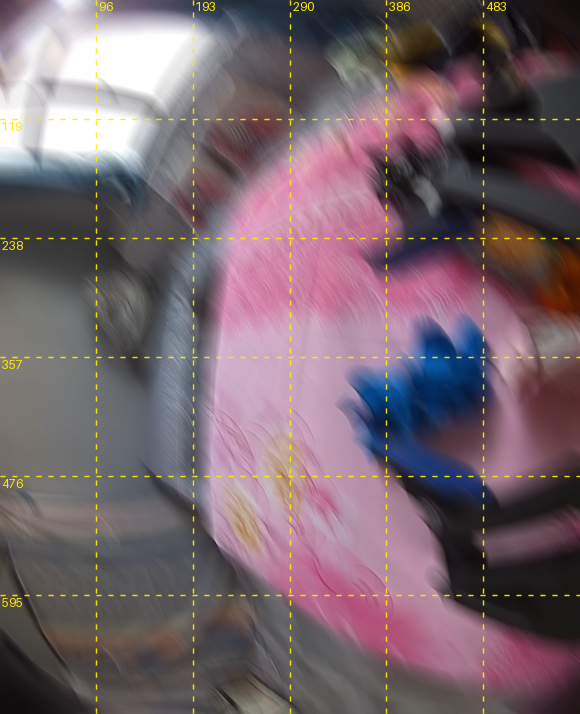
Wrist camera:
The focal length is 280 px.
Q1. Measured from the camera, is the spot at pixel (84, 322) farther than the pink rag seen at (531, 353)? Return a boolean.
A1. True

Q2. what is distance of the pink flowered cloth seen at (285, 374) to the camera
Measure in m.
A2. Approx. 0.325 m

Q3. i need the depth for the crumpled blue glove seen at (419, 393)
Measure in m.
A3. Approx. 0.175 m

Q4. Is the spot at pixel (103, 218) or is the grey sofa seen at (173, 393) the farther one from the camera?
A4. The spot at pixel (103, 218)

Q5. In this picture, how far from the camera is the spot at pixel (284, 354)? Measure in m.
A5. Approx. 0.333 m

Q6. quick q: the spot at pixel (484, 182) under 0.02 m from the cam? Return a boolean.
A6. False

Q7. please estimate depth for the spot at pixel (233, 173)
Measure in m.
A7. Approx. 1.024 m

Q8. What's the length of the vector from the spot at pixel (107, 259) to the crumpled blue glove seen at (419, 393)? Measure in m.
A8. Approx. 2.635 m

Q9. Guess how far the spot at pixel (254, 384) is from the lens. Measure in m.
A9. Approx. 0.371 m

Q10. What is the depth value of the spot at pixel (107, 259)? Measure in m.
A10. Approx. 1.865 m

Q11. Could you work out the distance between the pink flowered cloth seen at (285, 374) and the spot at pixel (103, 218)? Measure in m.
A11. Approx. 2.453 m

